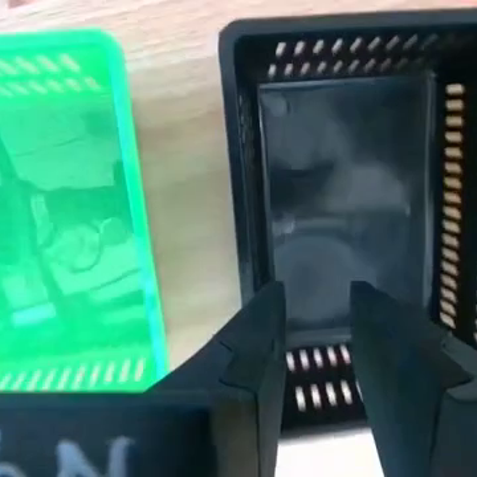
Suppose someone pokes the black basket at 350,199 so it slides right in the picture; does it go toward the centre or away from the centre of the frame?
=> away from the centre
After mirroring the image top-to-bottom, is the green basket at 7,199 on the right or left side?
=> left
